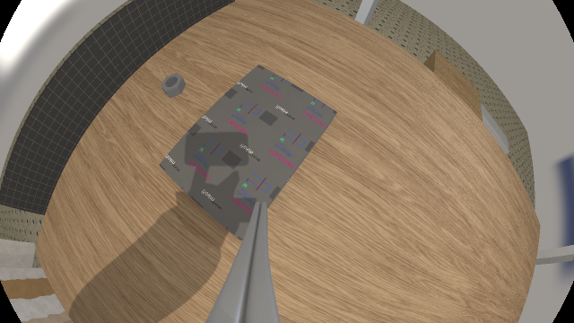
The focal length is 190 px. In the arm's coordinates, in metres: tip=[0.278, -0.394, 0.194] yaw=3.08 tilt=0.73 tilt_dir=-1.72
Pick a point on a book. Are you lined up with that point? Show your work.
Book: at (247, 146)
Spot straight below the gripper: (266, 218)
Error right in the image ≈ -0.026 m
Error up in the image ≈ 0.089 m
Image right, in the arm's axes = (cos(yaw), sin(yaw)) = (cos(3.08), sin(3.08)) = (-0.998, 0.062)
Image up, in the arm's axes = (-sin(yaw), cos(yaw)) = (-0.062, -0.998)
Move = error right × image right + error up × image up = -0.026 × (-0.998, 0.062) + 0.089 × (-0.062, -0.998) = (0.020, -0.090) m
New position = tip + move = (0.278, -0.394) + (0.020, -0.090) = (0.298, -0.484) m
Distance to move = √(0.020² + (-0.090)²) = 0.092 m
Lined up (within 0.02 m)? 0.092 ≥ 0.02, so no
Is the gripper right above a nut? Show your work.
Nut: at (176, 88)
Spot straight below the gripper: (266, 218)
Error right in the image ≈ -0.164 m
Error up in the image ≈ 0.201 m
Image right, in the arm's axes = (cos(yaw), sin(yaw)) = (cos(3.08), sin(3.08)) = (-0.998, 0.062)
Image up, in the arm's axes = (-sin(yaw), cos(yaw)) = (-0.062, -0.998)
Move = error right × image right + error up × image up = -0.164 × (-0.998, 0.062) + 0.201 × (-0.062, -0.998) = (0.151, -0.211) m
New position = tip + move = (0.278, -0.394) + (0.151, -0.211) = (0.429, -0.605) m
Distance to move = √(0.151² + (-0.211)²) = 0.259 m
Lined up (within 0.02 m)? 0.259 ≥ 0.02, so no
